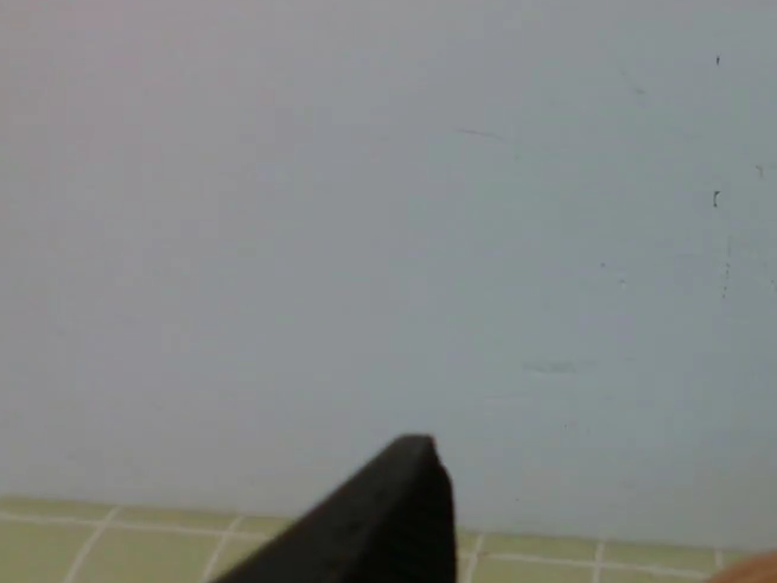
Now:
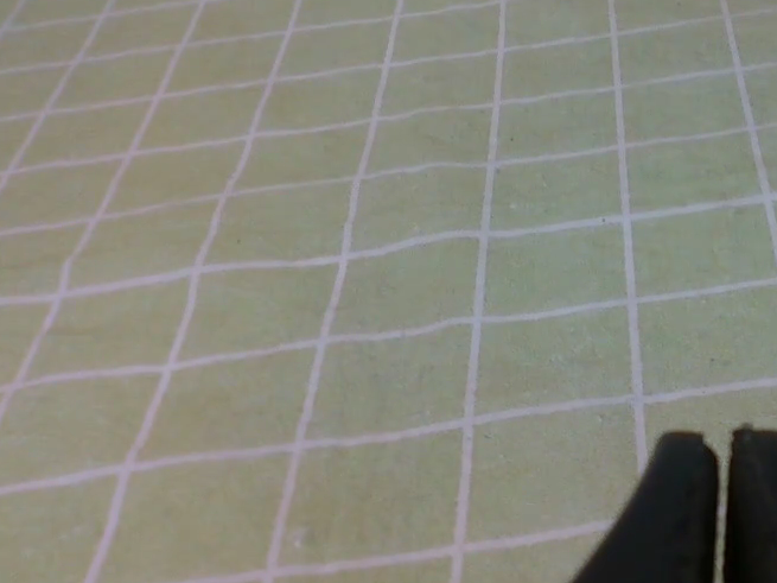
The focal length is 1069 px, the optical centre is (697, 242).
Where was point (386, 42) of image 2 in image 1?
out of view
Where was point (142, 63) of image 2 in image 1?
out of view
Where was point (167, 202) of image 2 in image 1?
out of view
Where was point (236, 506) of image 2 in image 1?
out of view
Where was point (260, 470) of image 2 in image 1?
out of view
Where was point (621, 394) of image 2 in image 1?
out of view
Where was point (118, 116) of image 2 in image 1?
out of view
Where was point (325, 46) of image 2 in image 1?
out of view
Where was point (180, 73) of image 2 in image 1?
out of view
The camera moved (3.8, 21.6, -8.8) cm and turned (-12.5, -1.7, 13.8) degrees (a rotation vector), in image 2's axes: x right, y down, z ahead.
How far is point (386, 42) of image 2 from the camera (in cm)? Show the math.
Match in image 1: out of view, so can't triangulate
Depth ≈ 45.8 cm
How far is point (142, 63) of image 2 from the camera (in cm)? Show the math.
Match in image 1: out of view, so can't triangulate
Depth ≈ 46.6 cm
